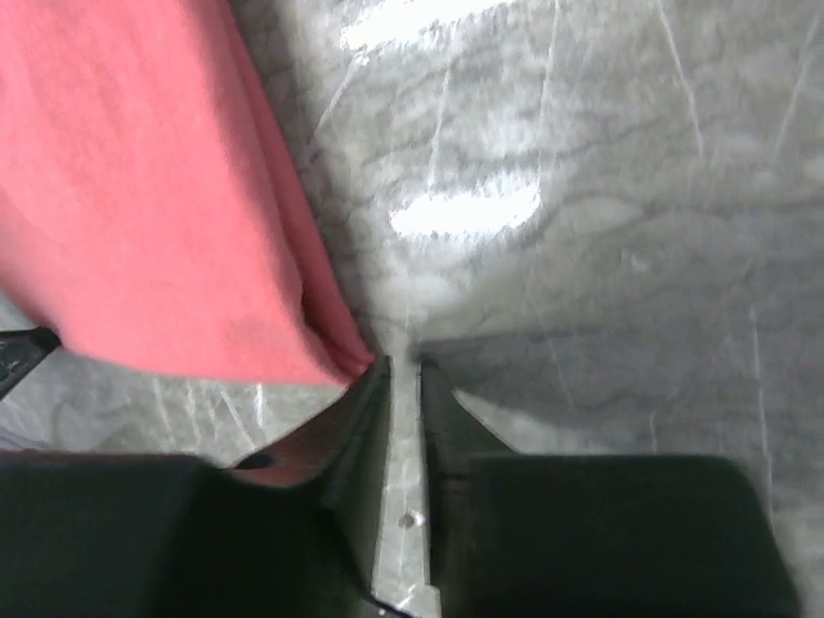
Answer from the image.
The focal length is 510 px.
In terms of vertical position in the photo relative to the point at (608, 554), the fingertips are further up.
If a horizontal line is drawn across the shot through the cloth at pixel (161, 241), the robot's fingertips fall below it.
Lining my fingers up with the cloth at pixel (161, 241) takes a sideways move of 8.0 centimetres to the left.
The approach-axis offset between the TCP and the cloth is 4.0 centimetres.
